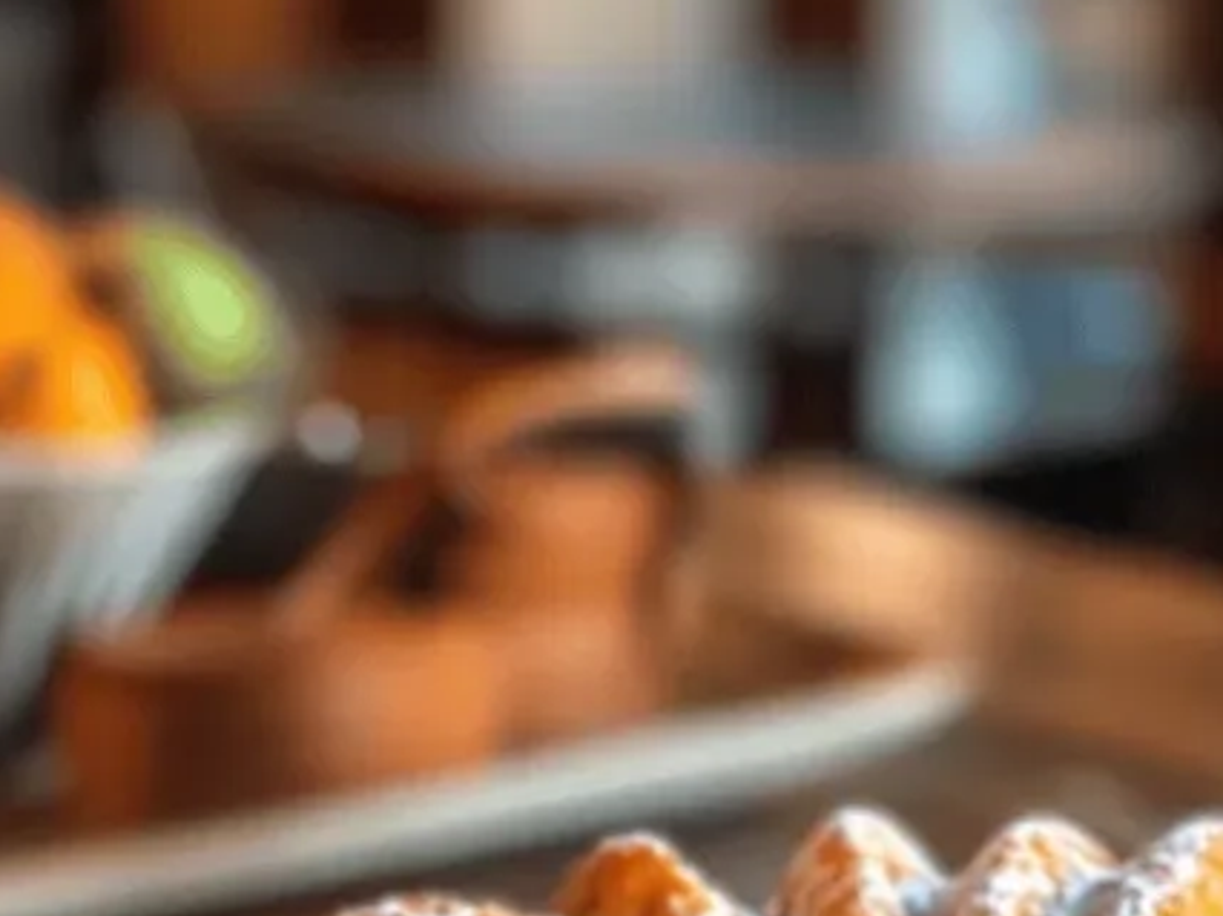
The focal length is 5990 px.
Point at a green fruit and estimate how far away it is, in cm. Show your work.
Location: (190, 305)
Opposite edges: (99, 225), (277, 383)
Size in pixels = √((277 - 99)² + (383 - 225)²) = 238 px
True size ≈ 5.7 cm
Depth = focal length · true size / size in pixels = 5990 · 5.7 / 238 = 143.5 cm
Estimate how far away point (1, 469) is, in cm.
132.7
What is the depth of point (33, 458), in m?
1.33
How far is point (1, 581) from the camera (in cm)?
135.6
